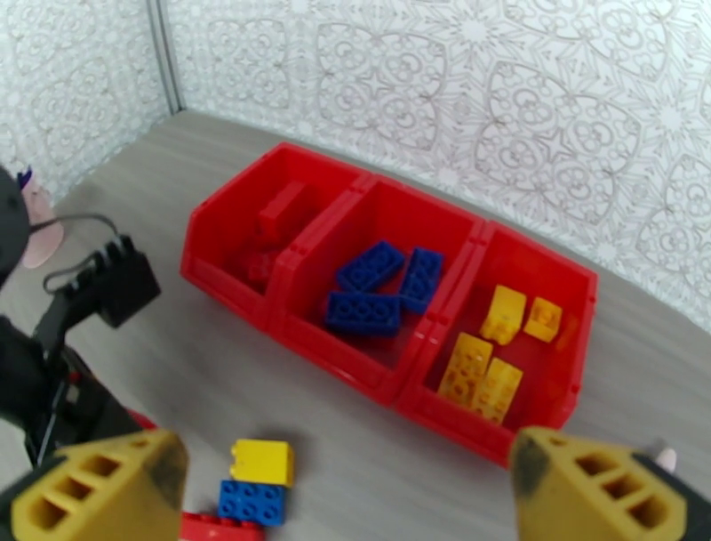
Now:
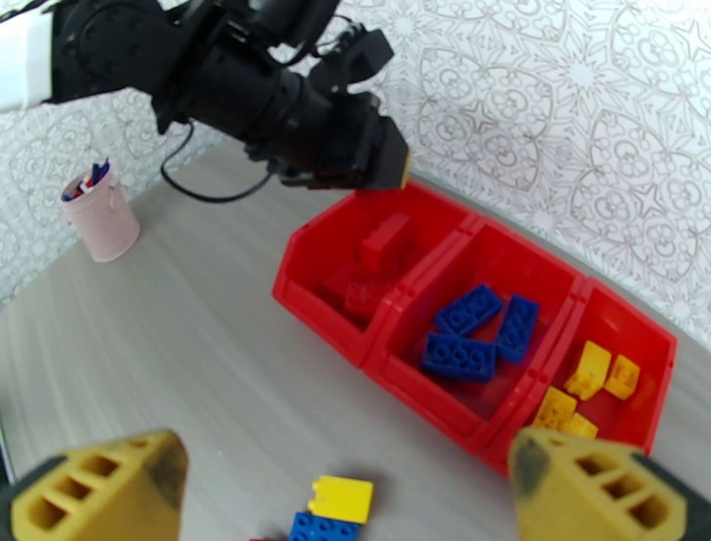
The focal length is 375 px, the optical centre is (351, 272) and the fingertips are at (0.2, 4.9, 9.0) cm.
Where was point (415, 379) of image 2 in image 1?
[321, 338]
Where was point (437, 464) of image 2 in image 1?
[353, 420]
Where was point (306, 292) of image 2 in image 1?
[211, 267]
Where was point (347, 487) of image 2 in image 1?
[264, 448]
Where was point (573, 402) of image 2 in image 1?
[489, 347]
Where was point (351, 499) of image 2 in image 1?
[269, 461]
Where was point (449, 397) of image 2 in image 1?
[356, 352]
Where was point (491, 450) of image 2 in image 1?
[401, 400]
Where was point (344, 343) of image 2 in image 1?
[248, 310]
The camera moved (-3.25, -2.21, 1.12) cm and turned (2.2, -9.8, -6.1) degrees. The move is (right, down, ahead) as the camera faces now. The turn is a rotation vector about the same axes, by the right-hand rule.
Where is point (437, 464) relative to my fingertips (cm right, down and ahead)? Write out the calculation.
In image 1: (353, 420)
Lens distortion: too large to triangulate
Depth ≈ 26.7 cm
Right of the camera ≈ 7.0 cm
Down from the camera ≈ 15.6 cm
Offset = (right, down, depth) - fingertips = (7.0, 15.6, 26.7) - (0.2, 4.9, 9.0) = (6.8, 10.7, 17.7) cm
Between the fingers? no
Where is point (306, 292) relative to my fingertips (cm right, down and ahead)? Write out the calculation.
In image 1: (211, 267)
Lens distortion: too large to triangulate
Depth ≈ 34.0 cm
Right of the camera = (x - centre x) × depth / focal length = (306 - 351) × 34.0 / 375 = -4.1 cm
Down from the camera = (y - centre y) × depth / focal length = (292 - 272) × 34.0 / 375 = 1.8 cm
Offset = (right, down, depth) - fingertips = (-4.1, 1.8, 34.0) - (0.2, 4.9, 9.0) = (-4.3, -3.1, 25.0) cm
Between the fingers? no
